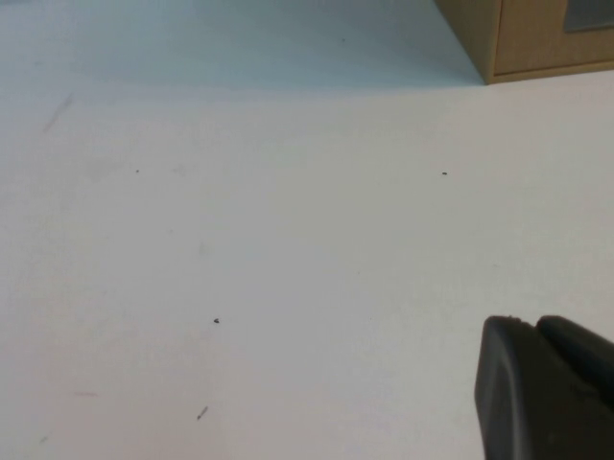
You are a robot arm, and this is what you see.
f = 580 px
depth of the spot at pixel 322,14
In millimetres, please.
465 millimetres.

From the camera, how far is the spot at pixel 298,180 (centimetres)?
30.8 centimetres.

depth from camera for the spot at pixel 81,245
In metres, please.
0.287 metres.

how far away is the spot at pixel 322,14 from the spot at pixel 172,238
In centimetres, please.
26.4 centimetres.

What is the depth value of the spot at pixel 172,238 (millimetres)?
284 millimetres.

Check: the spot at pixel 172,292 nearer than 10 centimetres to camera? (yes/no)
No.

